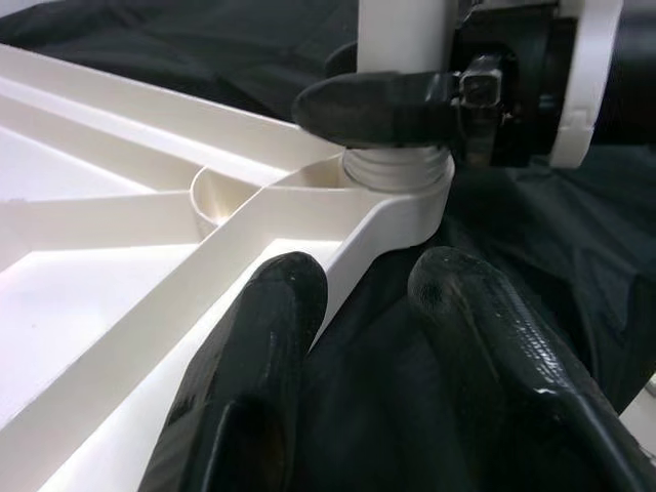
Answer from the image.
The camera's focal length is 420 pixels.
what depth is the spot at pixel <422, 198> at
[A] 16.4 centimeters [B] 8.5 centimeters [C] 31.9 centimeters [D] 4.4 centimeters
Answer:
[A]
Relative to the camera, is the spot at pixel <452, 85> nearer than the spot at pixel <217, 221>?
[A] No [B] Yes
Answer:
[B]
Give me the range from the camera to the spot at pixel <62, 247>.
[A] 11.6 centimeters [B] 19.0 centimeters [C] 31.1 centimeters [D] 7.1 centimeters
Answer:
[B]
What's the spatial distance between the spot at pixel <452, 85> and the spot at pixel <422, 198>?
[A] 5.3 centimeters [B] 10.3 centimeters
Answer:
[A]
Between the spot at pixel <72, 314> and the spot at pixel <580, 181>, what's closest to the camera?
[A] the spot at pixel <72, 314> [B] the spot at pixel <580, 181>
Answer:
[A]
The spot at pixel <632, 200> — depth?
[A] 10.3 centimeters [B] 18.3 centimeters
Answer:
[B]
